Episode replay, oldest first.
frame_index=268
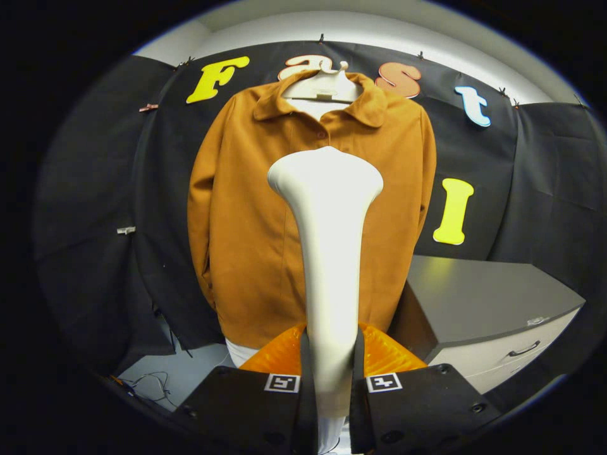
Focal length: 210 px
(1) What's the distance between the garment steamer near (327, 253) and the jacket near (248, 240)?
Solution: 24.7 cm.
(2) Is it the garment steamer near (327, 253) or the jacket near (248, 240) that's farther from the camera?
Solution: The jacket.
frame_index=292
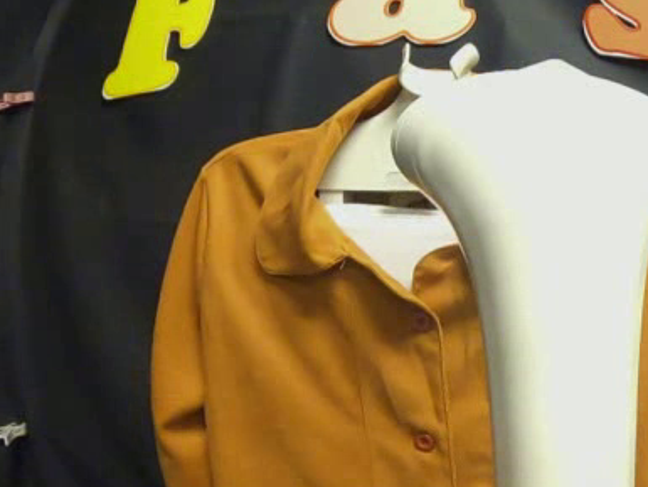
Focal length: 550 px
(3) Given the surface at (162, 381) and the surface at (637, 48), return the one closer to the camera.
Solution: The surface at (162, 381).
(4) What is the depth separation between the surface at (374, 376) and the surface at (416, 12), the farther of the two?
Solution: 42.2 cm.
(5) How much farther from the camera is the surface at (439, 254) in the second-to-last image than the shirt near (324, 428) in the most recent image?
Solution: 34.0 cm.
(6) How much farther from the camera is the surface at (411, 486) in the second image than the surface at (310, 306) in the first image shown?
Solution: 24.6 cm.
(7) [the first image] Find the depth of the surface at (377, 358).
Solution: 8.1 cm.
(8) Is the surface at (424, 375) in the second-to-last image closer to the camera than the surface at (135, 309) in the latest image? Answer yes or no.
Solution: Yes.
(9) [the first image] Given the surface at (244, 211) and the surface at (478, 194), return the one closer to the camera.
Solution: The surface at (244, 211).
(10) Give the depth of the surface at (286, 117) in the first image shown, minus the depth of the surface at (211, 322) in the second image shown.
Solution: -11.8 cm.
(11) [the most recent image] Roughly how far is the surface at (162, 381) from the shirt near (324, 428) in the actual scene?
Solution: 14.4 cm.
